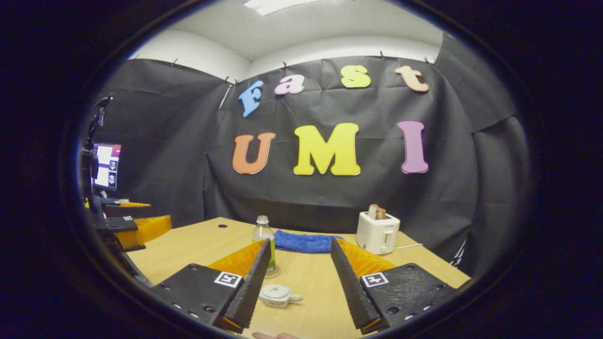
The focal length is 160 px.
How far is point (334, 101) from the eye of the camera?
753 millimetres

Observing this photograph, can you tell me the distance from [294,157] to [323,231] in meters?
0.47

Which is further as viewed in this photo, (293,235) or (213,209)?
(213,209)

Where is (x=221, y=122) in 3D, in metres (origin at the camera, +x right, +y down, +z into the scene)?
(-0.600, -0.548, 1.033)

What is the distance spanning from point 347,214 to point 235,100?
1.26 meters

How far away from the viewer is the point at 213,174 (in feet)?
3.35

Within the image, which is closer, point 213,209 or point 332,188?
point 332,188

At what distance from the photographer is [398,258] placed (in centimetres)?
40.3

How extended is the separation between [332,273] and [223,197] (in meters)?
0.91

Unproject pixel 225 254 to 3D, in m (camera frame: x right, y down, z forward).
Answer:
(-0.266, 0.294, 0.475)

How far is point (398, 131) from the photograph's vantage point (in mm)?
586

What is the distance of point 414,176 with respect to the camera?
1.830 ft

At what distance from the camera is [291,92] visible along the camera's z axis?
869 mm

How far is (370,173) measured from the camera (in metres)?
0.66

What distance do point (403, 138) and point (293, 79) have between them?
2.791 feet

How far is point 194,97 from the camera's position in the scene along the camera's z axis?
0.86 m

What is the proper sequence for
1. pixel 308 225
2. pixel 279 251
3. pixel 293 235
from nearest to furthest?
pixel 279 251 → pixel 293 235 → pixel 308 225

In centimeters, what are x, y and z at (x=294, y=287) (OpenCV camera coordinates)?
(-0.9, 30.8, 31.9)

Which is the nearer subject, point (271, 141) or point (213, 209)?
point (271, 141)

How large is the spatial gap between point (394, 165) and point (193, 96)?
1.49 m

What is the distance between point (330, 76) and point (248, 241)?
1170 mm

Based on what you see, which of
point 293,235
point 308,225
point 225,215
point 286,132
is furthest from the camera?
point 225,215

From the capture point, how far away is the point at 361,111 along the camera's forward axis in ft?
2.27
